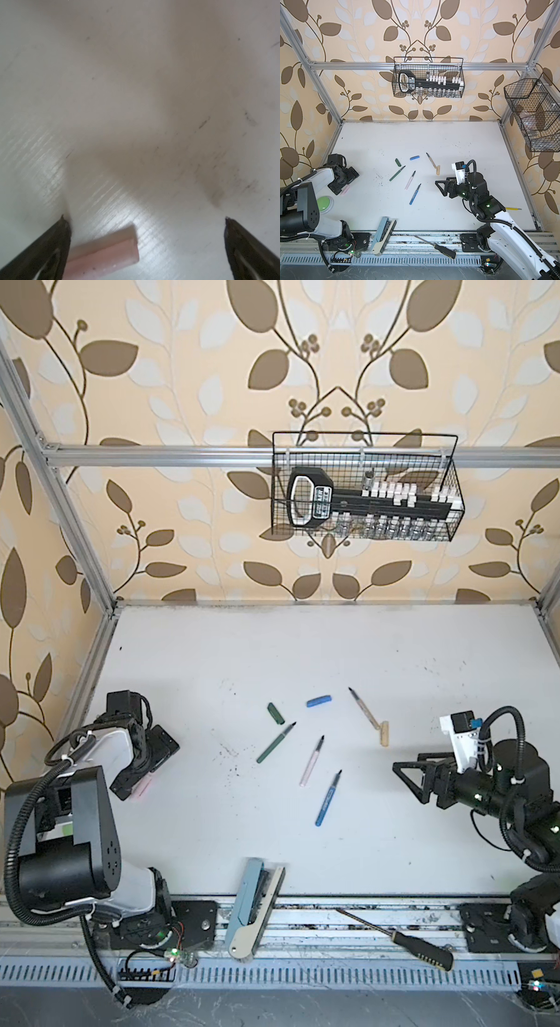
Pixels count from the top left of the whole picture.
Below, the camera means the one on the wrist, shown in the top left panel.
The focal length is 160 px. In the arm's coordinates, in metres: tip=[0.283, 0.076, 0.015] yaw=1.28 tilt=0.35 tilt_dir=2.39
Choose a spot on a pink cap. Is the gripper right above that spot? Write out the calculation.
Pink cap: at (103, 254)
Where the gripper would land: (143, 220)
Offset right in the picture ≈ -0.027 m
Offset up in the picture ≈ -0.023 m
Picture right, in the arm's axes = (cos(yaw), sin(yaw)) = (cos(1.28), sin(1.28)) = (0.287, 0.958)
Picture up, in the arm's axes = (-sin(yaw), cos(yaw)) = (-0.958, 0.287)
Move = offset right × picture right + offset up × picture up = -0.027 × (0.287, 0.958) + (-0.023) × (-0.958, 0.287) = (0.014, -0.032) m
New position = tip + move = (0.283, 0.076) + (0.014, -0.032) = (0.297, 0.044) m
Length of the move = √(0.014² + (-0.032)²) = 0.035 m
Lined up (within 0.02 m)? 0.035 ≥ 0.02, so no
